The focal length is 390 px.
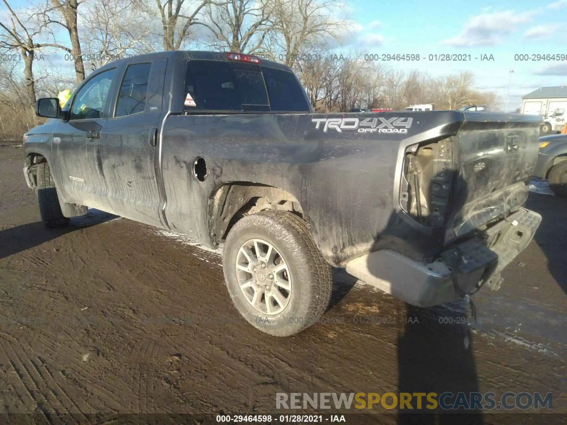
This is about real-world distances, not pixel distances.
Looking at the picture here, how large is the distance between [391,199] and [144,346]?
2.03 meters

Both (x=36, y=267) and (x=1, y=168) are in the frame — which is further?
(x=1, y=168)

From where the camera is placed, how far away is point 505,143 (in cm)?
260

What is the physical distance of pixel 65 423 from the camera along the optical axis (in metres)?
2.14

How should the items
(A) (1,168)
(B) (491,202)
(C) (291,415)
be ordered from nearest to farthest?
1. (C) (291,415)
2. (B) (491,202)
3. (A) (1,168)

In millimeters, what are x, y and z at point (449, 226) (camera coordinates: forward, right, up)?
(2232, 951, -80)

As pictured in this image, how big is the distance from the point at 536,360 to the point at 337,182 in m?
1.83

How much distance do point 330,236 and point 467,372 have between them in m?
1.25

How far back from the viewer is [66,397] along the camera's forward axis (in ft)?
7.64

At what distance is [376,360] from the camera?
2.64 metres

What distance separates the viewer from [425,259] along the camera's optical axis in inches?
85.4

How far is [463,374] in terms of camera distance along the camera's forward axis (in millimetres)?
2480

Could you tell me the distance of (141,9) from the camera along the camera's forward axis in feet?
64.1

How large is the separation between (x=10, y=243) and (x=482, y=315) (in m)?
5.45

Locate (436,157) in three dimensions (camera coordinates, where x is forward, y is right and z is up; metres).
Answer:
(2.12, 0.83, 0.30)

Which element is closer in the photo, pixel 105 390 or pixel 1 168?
pixel 105 390

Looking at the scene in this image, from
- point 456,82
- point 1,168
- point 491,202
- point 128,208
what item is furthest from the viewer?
point 456,82

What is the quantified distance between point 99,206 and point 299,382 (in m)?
3.15

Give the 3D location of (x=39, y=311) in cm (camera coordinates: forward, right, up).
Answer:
(330, -207, -84)

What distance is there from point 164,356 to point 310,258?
123cm

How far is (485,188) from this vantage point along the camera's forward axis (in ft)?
8.29

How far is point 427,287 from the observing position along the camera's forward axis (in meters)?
2.11

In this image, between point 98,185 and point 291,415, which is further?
point 98,185
